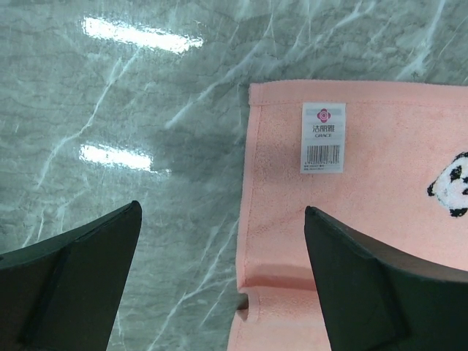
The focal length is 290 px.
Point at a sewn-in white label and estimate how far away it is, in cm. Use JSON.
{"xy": [324, 120], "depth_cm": 20.0}
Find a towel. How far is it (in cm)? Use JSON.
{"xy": [398, 191], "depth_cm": 22.6}
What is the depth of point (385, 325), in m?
0.07
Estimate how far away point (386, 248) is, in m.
0.09
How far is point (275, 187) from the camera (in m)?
0.22
